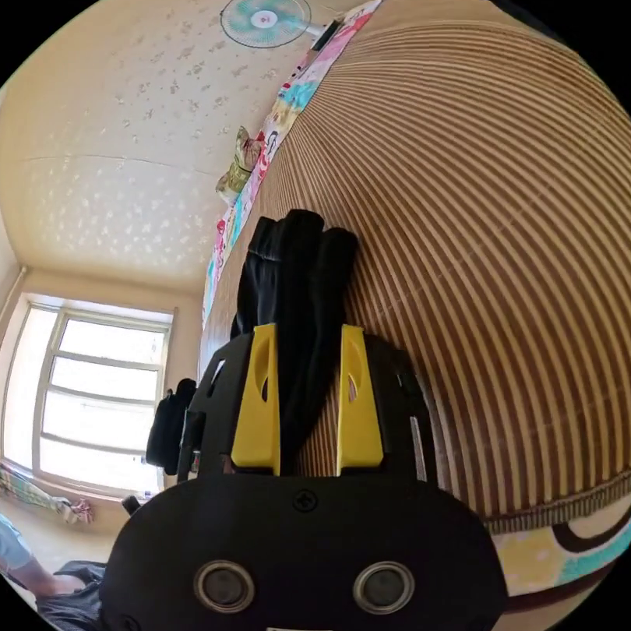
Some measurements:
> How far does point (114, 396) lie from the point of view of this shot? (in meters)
1.265 meters
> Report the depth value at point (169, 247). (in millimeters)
1442 millimeters
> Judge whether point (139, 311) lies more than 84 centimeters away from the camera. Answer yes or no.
Yes
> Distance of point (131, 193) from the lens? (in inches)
38.9 inches
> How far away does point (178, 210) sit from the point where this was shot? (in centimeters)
121.4 centimeters
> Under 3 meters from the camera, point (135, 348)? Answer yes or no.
Yes
